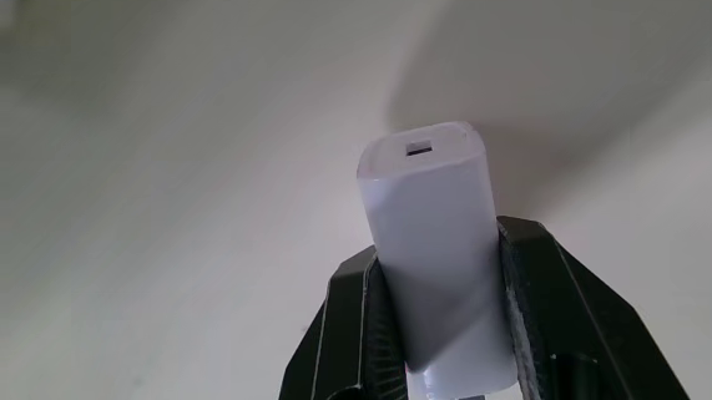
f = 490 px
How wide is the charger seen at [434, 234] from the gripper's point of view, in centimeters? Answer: roughly 1.9 centimeters
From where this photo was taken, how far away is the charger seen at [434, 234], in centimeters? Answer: The camera is 8.0 centimeters from the charger seen at [434, 234].
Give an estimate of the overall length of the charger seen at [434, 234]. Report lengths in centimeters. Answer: It's 5.0 centimeters long.
